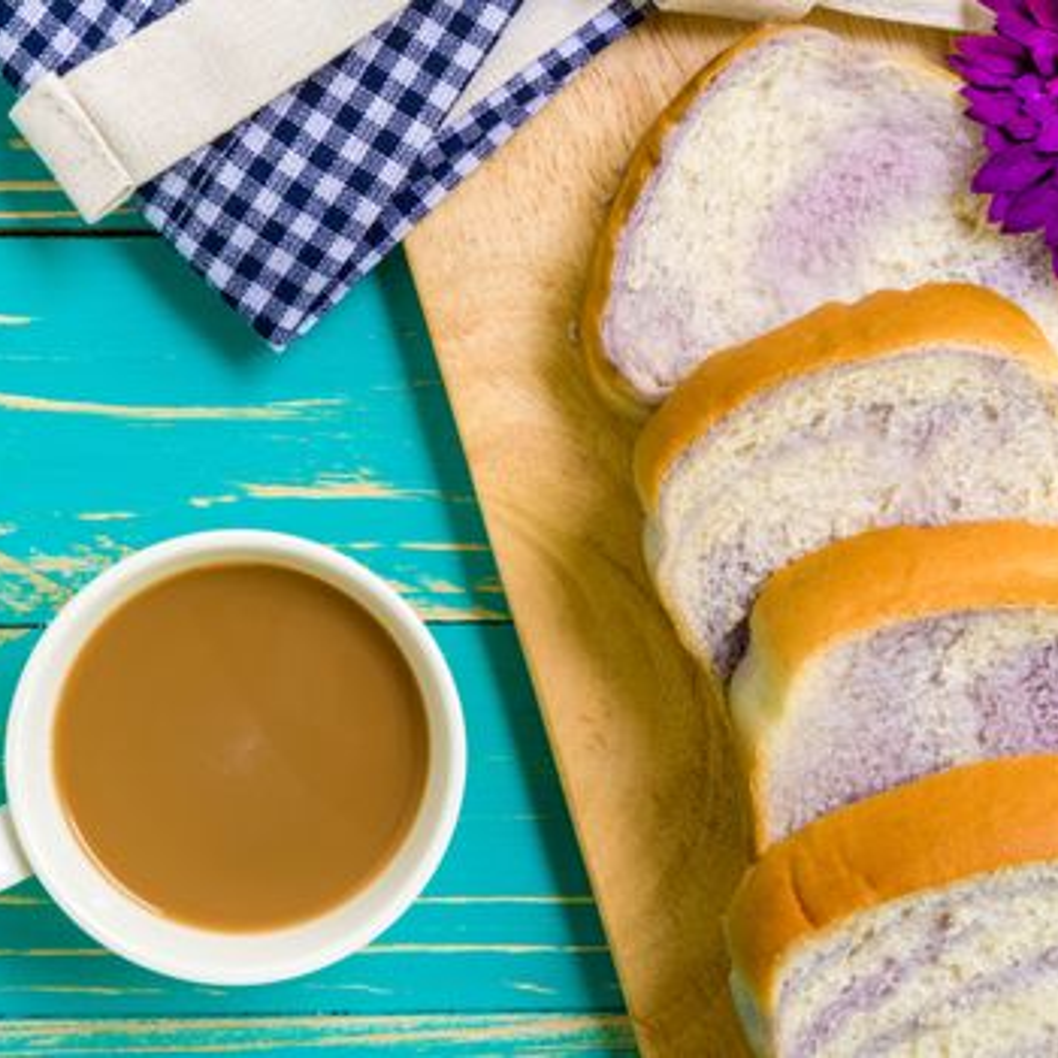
Euclidean distance the white coffee cup at (x=98, y=893) to the slice of bread at (x=799, y=210): 182 mm
